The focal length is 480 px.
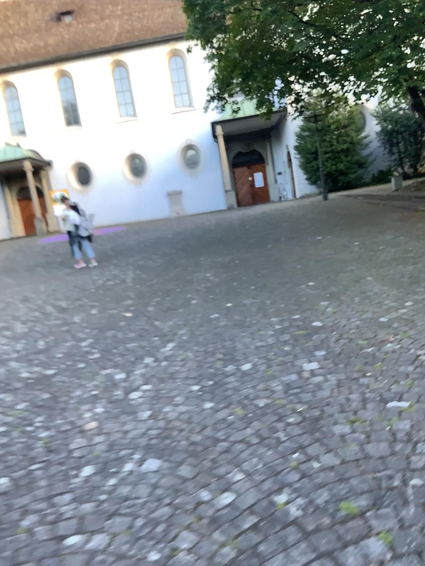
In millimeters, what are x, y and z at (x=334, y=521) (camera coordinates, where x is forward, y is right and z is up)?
(1849, 477, -953)

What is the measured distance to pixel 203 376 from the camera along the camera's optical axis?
11.4ft

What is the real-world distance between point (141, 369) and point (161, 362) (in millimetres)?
175

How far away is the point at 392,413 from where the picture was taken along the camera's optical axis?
8.30 feet

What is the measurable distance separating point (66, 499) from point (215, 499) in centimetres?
73

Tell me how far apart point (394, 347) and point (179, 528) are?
81.7 inches

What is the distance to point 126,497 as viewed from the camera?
7.29 feet

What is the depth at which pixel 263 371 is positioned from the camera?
338cm

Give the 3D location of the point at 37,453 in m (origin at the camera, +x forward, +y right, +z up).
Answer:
(2.75, -1.01, -1.02)

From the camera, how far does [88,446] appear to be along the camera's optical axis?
2.73m

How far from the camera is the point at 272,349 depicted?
378 cm

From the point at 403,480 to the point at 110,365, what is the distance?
2.60 meters

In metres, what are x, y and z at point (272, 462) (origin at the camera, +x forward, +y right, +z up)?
(2.29, 0.29, -0.89)

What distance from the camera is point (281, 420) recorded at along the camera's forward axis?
267cm

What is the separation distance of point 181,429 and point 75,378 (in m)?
1.43

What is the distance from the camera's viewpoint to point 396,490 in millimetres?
1960

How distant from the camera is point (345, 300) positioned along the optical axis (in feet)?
15.4

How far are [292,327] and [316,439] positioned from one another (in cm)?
185
